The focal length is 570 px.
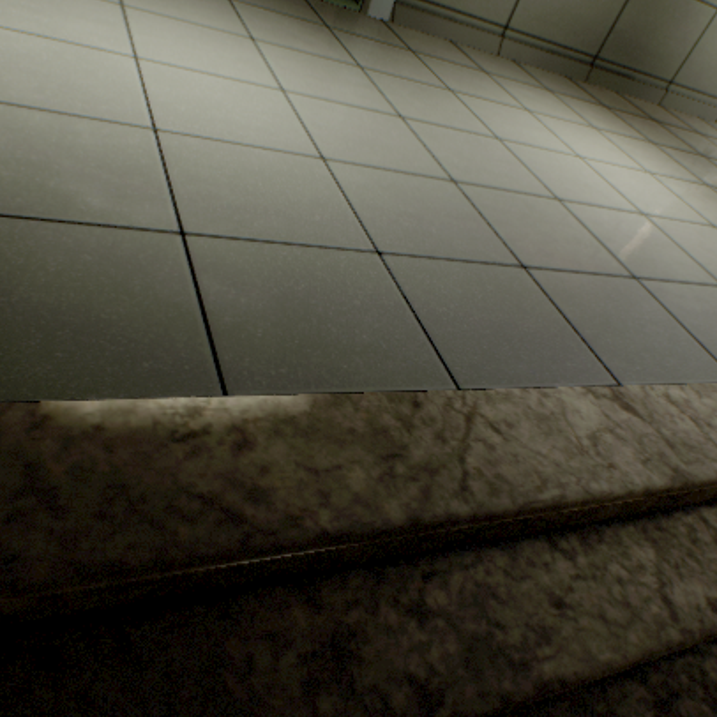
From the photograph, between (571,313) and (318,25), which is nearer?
(571,313)

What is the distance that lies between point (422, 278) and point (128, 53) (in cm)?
128

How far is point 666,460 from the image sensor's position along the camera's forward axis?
126 cm

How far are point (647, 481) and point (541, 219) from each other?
1175 millimetres

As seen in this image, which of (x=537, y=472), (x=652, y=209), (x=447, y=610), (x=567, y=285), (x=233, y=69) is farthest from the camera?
(x=652, y=209)

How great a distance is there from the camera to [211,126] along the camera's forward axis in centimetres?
176

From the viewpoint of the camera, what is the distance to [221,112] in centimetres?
186

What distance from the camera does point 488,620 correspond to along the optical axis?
3.30 ft

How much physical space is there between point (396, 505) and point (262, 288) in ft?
1.90

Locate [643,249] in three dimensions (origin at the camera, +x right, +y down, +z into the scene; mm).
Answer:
(1082, -397, 2216)

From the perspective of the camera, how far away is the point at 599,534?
127 cm

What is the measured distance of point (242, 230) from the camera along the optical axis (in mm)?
1394

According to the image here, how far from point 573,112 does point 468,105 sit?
1.00 meters

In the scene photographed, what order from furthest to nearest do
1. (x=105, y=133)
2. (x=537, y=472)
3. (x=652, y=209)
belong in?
1. (x=652, y=209)
2. (x=105, y=133)
3. (x=537, y=472)

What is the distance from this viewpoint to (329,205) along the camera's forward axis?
164 centimetres

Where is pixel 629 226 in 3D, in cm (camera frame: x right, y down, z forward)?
(109, -51, 236)

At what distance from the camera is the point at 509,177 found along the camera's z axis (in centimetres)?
231

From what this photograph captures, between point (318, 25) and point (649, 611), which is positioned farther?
point (318, 25)

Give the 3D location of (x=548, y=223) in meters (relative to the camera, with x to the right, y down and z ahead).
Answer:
(0.68, -0.47, 2.09)

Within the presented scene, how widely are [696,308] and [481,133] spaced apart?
120cm

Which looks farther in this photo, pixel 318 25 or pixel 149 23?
pixel 318 25

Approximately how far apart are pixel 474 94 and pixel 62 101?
2123 millimetres

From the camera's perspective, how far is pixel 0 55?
1650 millimetres
